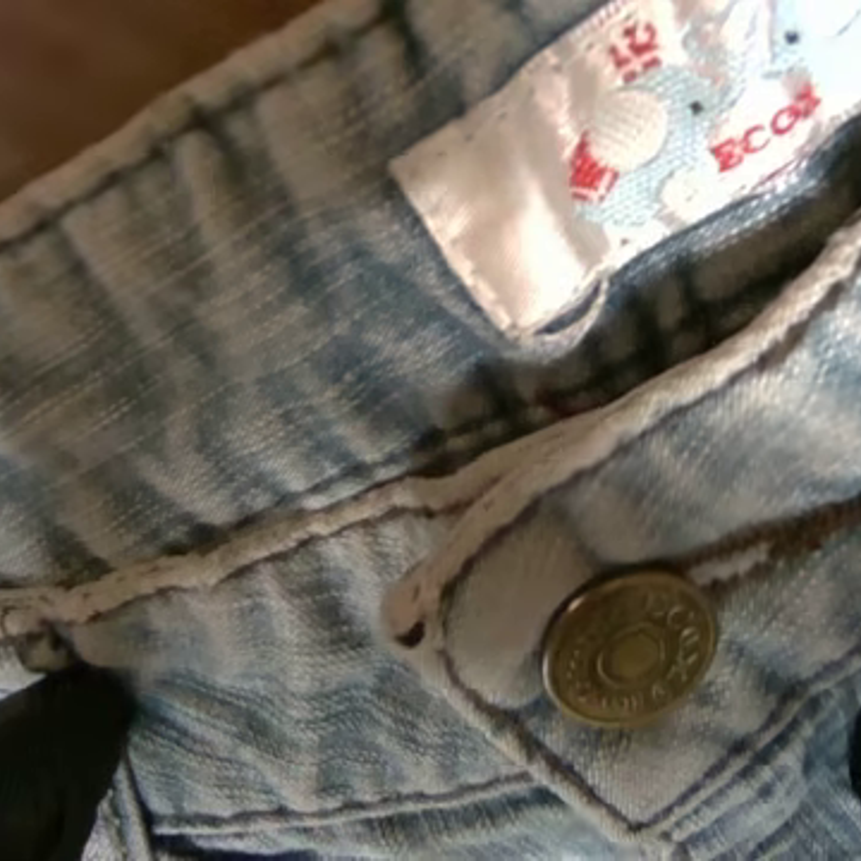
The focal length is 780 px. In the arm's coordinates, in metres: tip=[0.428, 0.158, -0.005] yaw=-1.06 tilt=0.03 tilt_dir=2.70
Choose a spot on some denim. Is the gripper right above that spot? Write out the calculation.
Denim: pixel (163, 446)
Where the gripper would land: (480, 708)
Gap right in the image: about -0.033 m
Gap up in the image: about 0.036 m
Image right, in the arm's axes = (cos(yaw), sin(yaw)) = (cos(-1.06), sin(-1.06)) = (0.489, -0.872)
Image up, in the arm's axes = (-sin(yaw), cos(yaw)) = (0.872, 0.489)
Move = gap right * image right + gap up * image up = -0.033 * (0.489, -0.872) + 0.036 * (0.872, 0.489) = (0.015, 0.046) m
New position = tip + move = (0.428, 0.158) + (0.015, 0.046) = (0.443, 0.204) m
Length of the move = sqrt(0.015^2 + 0.046^2) = 0.048 m
Lined up (within 0.02 m)? 0.048 >= 0.02, so no
